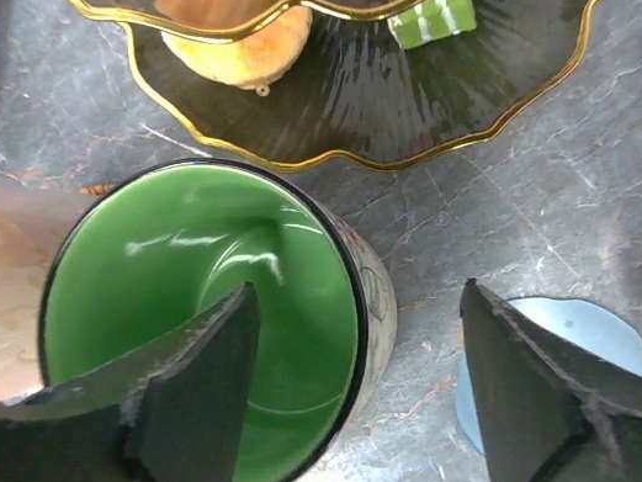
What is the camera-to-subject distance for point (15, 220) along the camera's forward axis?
200mm

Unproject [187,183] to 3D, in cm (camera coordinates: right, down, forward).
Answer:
(-4.2, -1.9, 17.4)

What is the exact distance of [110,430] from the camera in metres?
0.07

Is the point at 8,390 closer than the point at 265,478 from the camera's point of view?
No

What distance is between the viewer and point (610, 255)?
22.9 cm

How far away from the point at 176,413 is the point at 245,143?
16.5 cm

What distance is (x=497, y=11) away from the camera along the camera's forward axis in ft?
0.73

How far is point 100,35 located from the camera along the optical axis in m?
0.30

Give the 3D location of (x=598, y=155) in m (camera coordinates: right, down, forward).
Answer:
(0.126, -0.039, 0.230)

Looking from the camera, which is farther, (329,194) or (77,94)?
(77,94)

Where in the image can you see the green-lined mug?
(200, 301)

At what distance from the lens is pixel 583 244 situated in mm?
233

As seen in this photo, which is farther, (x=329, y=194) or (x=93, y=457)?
(x=329, y=194)

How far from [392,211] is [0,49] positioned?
9.60 inches

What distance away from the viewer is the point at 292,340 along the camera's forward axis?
0.25 metres

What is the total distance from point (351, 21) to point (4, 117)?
0.681 feet

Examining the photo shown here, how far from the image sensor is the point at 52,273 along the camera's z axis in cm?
16.7

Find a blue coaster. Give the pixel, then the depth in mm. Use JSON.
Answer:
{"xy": [585, 333], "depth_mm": 231}

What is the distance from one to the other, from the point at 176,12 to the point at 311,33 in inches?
5.42
